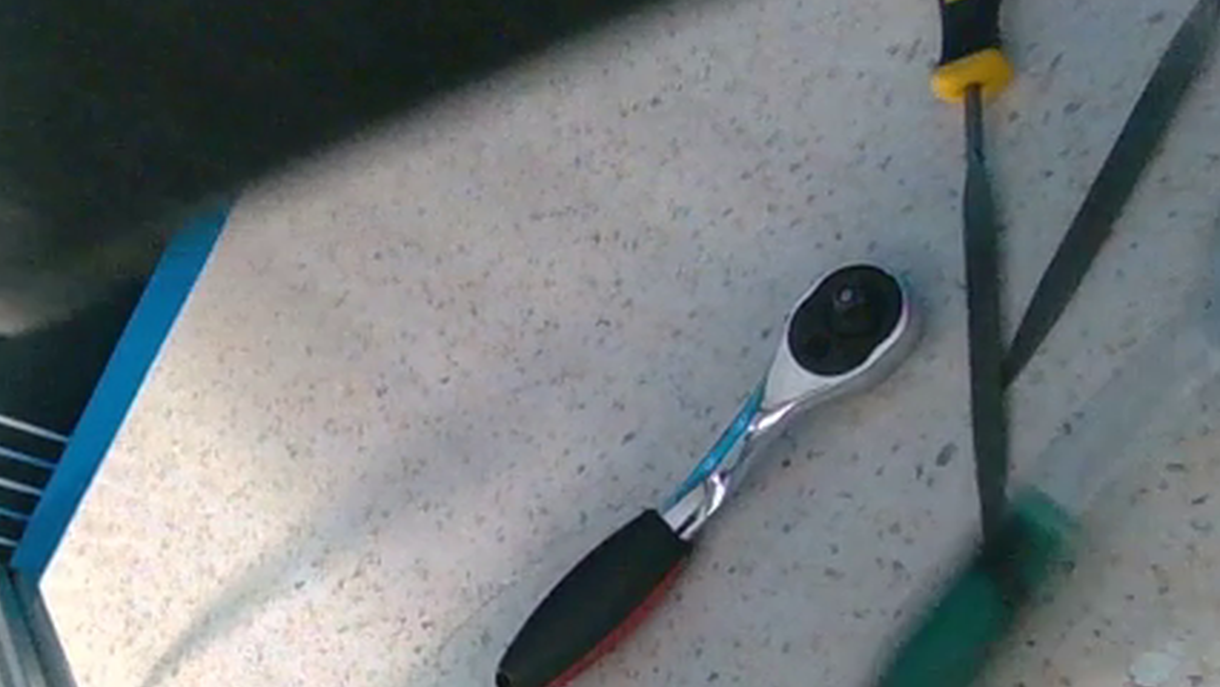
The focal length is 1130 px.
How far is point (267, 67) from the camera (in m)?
0.034
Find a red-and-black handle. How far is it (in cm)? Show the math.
Position in the image: (617, 582)
Edge pixels: (559, 583), (617, 641)
Apparent span = √((617 − 559)² + (641 − 583)²) = 82 px
Real span ≈ 2.3 cm
Distance = focal length × real span / apparent span = 1130 × 2.3 / 82 = 31.7 cm
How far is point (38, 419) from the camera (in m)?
0.641
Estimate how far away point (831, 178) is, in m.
0.298
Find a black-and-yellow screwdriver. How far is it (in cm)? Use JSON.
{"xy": [975, 72], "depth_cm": 26.7}
